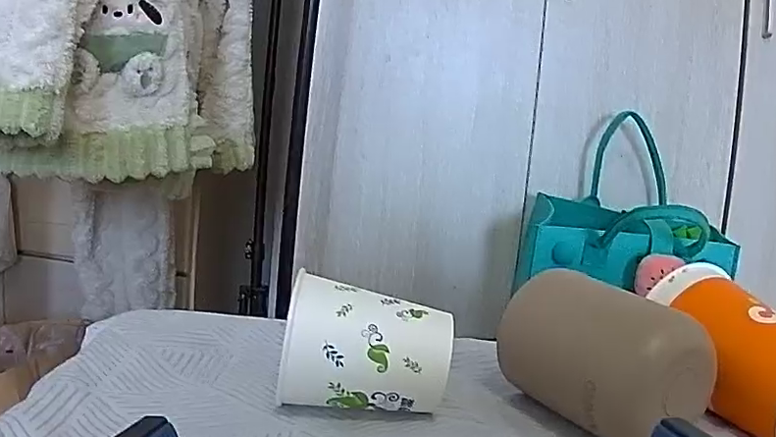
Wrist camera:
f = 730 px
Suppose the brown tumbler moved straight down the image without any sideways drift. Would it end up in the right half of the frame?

yes

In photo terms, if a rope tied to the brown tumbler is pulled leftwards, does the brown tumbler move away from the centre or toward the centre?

toward the centre

